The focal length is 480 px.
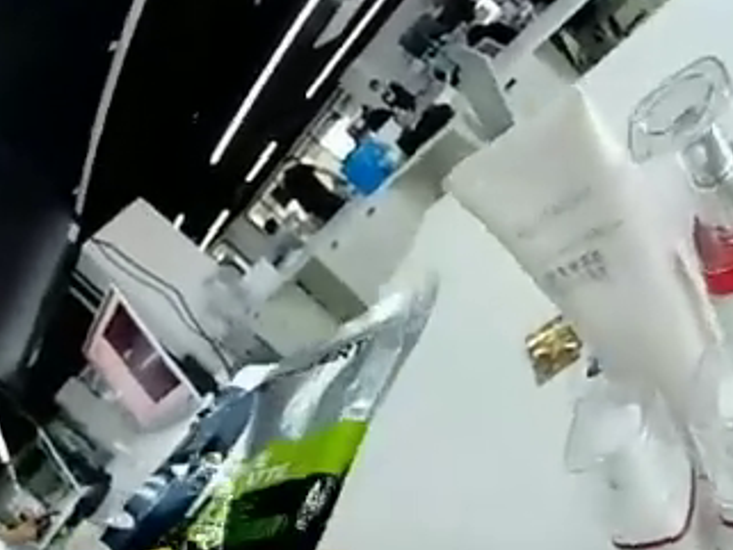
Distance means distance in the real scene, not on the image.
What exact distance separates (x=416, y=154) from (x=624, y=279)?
261.4 centimetres

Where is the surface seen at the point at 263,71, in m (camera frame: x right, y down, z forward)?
(-0.964, -2.194, 4.792)

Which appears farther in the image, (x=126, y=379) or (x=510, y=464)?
(x=126, y=379)

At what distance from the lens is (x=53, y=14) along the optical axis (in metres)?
2.064

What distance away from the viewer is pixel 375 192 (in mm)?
2806

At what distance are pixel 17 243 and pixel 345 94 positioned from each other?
5156 millimetres

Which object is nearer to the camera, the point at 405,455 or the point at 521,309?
the point at 405,455

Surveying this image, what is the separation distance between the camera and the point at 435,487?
0.355 m

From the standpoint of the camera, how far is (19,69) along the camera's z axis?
212.5 centimetres

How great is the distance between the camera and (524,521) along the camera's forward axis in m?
0.257

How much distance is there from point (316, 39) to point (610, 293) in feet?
18.922

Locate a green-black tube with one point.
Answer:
(268, 523)

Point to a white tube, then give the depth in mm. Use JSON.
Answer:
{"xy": [576, 227], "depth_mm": 138}

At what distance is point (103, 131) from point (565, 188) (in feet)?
13.290

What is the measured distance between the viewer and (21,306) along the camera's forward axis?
2.268ft

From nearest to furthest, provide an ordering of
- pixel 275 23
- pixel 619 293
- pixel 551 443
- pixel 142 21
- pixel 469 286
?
pixel 619 293, pixel 551 443, pixel 469 286, pixel 142 21, pixel 275 23

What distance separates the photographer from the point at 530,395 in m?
0.357

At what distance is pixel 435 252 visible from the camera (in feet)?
2.943

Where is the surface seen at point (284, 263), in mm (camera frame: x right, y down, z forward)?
(-695, -98, 4082)
